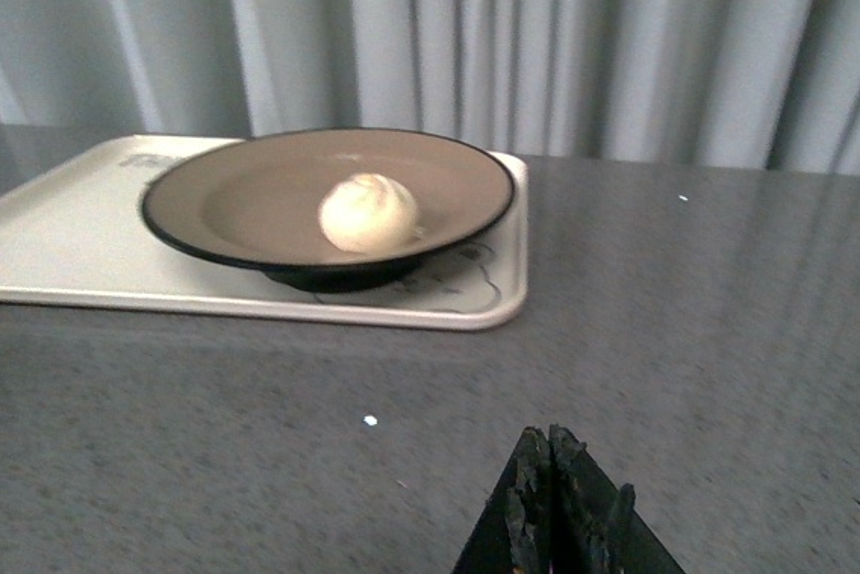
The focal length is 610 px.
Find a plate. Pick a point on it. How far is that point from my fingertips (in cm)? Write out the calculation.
Where the fingertips would meet: at (530, 442), depth: about 10.0 cm
Plate: at (238, 205), depth: about 41.6 cm
Forward = object depth - fingertip depth = 41.6 - 10.0 = 31.6 cm
Right of the fingertips: about -17.8 cm
Down from the fingertips: about -9.3 cm
Distance = sqrt(forward^2 + right^2 + down^2) = sqrt(31.6^2 + (-17.8)^2 + (-9.3)^2) = 37.4 cm
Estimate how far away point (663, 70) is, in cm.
55.3
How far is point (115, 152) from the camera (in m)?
0.59
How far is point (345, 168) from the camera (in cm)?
48.9
